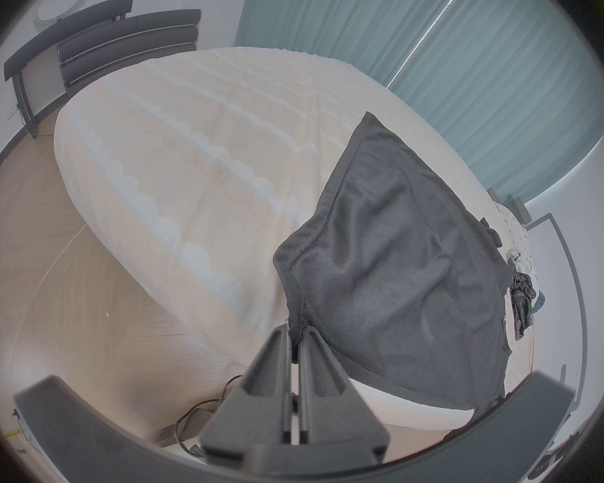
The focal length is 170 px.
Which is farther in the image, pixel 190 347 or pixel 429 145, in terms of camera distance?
pixel 429 145

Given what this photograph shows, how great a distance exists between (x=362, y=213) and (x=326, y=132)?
0.134 metres

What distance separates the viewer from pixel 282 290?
0.113 meters

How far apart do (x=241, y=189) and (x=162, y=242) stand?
7.1 centimetres

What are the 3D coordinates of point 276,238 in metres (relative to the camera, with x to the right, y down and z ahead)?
(-0.018, -0.002, 0.126)

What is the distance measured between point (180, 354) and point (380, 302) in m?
0.506

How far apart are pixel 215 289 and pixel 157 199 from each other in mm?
79

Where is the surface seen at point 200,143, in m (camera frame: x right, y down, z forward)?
(-0.093, -0.091, 0.132)

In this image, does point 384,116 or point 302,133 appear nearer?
point 302,133

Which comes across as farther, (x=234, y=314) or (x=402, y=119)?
(x=402, y=119)

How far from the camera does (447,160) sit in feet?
1.731

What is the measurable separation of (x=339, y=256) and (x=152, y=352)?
545 mm

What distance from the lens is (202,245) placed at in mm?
105

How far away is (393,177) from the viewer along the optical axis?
22.4 centimetres

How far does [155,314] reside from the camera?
1.186 feet

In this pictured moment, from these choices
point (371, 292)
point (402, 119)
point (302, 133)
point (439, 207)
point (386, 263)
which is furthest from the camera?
point (402, 119)

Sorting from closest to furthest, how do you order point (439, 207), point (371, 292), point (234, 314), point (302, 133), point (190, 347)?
point (234, 314) → point (371, 292) → point (302, 133) → point (439, 207) → point (190, 347)

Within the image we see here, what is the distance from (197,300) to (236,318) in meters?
0.028

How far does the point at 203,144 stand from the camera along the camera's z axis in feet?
0.434

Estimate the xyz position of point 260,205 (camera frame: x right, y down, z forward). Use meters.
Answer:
(-0.032, -0.028, 0.131)

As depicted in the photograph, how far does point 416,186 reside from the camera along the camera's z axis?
246 millimetres

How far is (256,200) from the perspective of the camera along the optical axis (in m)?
0.131

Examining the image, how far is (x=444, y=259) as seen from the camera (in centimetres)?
20.2
